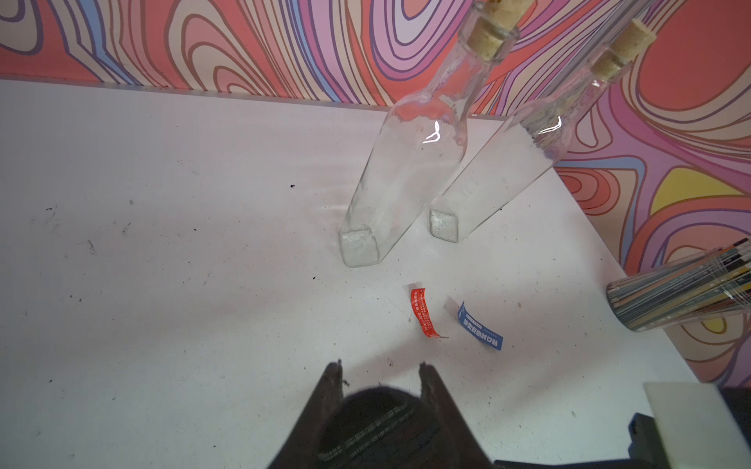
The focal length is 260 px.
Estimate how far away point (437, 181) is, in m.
0.21
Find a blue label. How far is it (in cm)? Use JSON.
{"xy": [486, 336], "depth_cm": 34.4}
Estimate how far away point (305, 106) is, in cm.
43.8
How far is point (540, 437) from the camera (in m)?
0.31
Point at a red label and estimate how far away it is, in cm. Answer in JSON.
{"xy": [418, 294], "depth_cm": 34.0}
